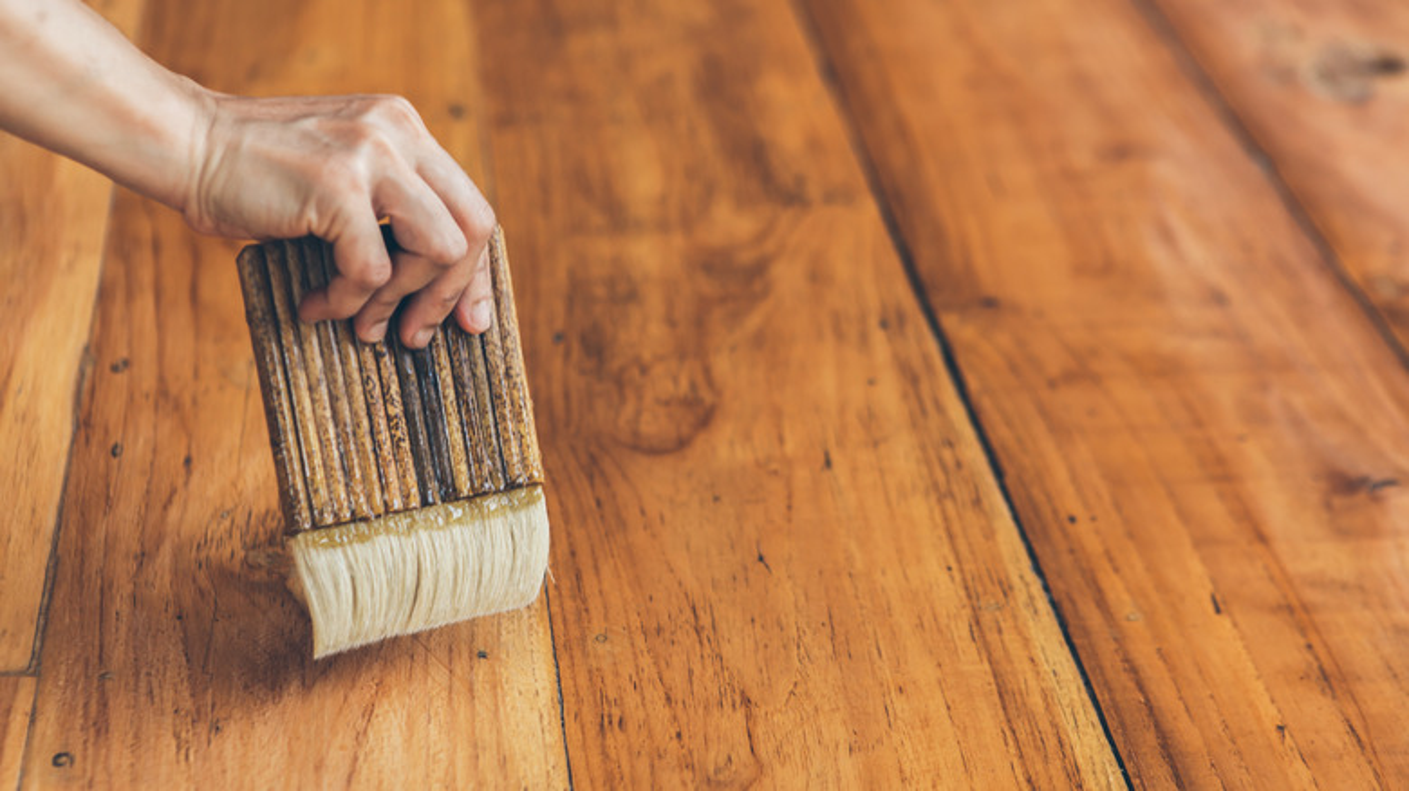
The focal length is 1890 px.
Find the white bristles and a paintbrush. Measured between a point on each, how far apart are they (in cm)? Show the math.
White bristles: pixel (421, 567), depth ≈ 74.8 cm
Paintbrush: pixel (398, 457), depth ≈ 74.2 cm
Gap in the image plane ≈ 4.5 cm
Depth gap = 74.8 − 74.2 = 0.6 cm
Total distance = √(gap in the image plane² + depth gap²) = √(4.5² + 0.6²) = 4.5 cm
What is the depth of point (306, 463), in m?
0.726
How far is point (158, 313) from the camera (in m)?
0.910
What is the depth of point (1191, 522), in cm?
84.7
